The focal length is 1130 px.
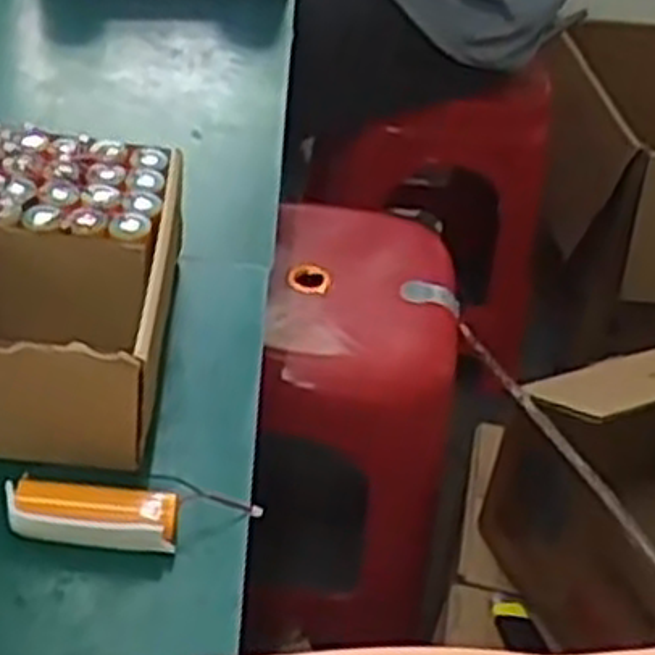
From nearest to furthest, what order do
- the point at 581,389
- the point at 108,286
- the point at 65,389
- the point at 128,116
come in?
the point at 65,389 → the point at 108,286 → the point at 128,116 → the point at 581,389

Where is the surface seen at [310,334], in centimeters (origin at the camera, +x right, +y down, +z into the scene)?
(-1.7, 0.7, 111.7)

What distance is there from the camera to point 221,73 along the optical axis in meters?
0.867

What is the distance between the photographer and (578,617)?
35.81 inches

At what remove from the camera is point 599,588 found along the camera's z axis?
0.878 m

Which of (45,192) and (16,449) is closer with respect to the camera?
(16,449)

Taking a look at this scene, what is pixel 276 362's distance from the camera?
108.6 cm

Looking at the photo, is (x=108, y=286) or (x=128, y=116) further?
(x=128, y=116)

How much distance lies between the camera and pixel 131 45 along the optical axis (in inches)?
34.88

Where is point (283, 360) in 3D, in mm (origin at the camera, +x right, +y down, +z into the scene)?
(-43, 32, 1090)

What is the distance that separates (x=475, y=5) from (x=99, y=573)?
116.6 cm

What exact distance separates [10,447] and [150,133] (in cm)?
36.2

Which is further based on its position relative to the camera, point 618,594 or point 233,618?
point 618,594

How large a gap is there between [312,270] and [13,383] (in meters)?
0.704

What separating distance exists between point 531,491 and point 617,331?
0.865 meters

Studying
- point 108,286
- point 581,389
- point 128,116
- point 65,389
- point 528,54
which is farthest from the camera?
point 528,54

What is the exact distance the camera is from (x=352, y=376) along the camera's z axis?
111.5 centimetres

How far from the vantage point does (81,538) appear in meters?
0.486

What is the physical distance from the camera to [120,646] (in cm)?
47.0

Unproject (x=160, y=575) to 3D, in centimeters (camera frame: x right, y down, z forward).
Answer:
(-7.3, 10.9, 48.9)

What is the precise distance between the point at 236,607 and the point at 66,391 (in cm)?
12.0

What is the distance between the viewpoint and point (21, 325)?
586 mm

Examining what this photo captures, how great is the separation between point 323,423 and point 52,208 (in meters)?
0.598
